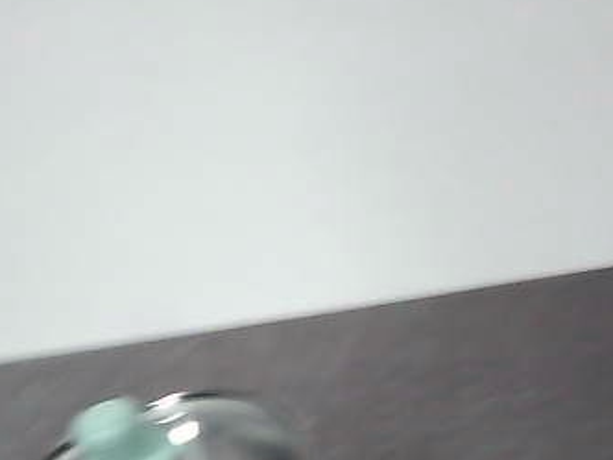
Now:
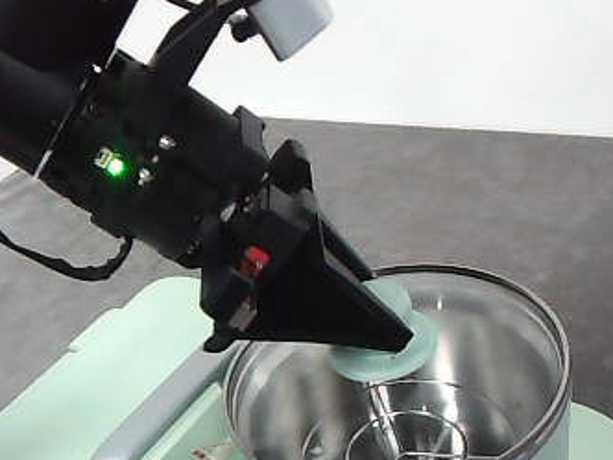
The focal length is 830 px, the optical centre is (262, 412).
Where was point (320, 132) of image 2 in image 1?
[84, 355]
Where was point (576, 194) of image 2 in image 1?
[323, 356]
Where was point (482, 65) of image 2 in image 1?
[219, 272]
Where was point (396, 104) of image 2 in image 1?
[153, 320]
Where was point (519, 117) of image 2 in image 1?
[262, 309]
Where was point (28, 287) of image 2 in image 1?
out of view
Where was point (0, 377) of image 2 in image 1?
out of view
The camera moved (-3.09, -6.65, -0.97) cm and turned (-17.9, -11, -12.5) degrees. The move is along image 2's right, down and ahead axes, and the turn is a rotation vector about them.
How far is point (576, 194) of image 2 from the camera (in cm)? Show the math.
In image 1: (323, 356)
Lens distortion: small
Corrected for the turn = (323, 356) rotated by (17.9, 11, 12.5) degrees = (541, 110)
Disparity in y = 110 − 194 = -84 px
Pixels from centre = 110 − 412 = -302 px
Depth = (focal length × move down − pixels from centre × move ahead) / disparity = (830 × (-6.65) − (-302) × (-0.97)) / (-84) = (-5519.5 − 292.94) / (-84) = -5812.44 / (-84) = 69.2 cm
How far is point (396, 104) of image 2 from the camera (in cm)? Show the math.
In image 1: (153, 320)
Lens distortion: small
Corrected for the turn = (153, 320) rotated by (17.9, 11, 12.5) degrees = (365, 35)
Disparity in y = 35 − 104 = -69 px
Pixels from centre = 35 − 412 = -377 px
Depth = (focal length × move down − pixels from centre × move ahead) / disparity = (830 × (-6.65) − (-377) × (-0.97)) / (-69) = (-5519.5 − 365.69) / (-69) = -5885.19 / (-69) = 85.3 cm
